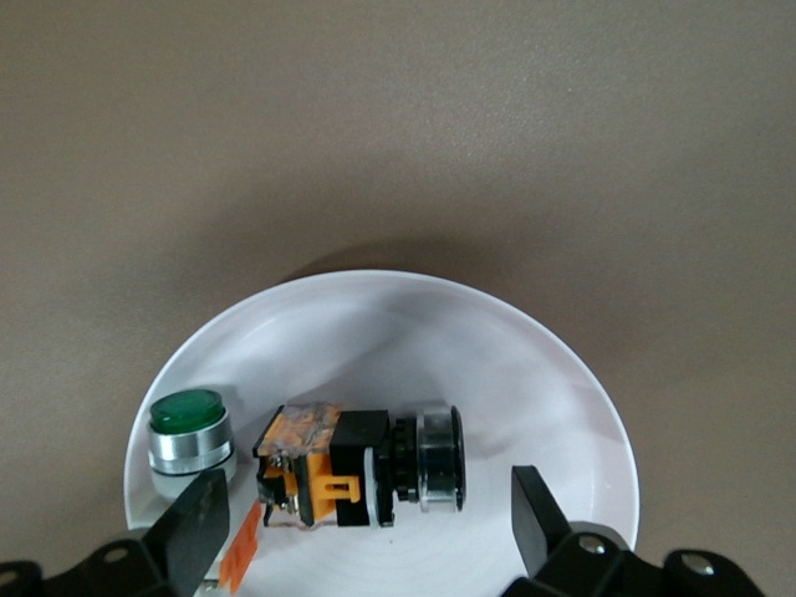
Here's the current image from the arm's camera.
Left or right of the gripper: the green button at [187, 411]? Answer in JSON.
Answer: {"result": "left"}
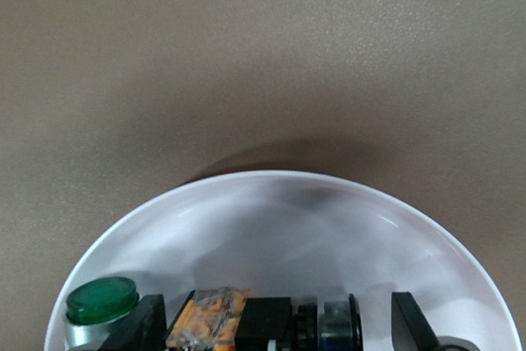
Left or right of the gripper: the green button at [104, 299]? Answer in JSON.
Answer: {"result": "left"}
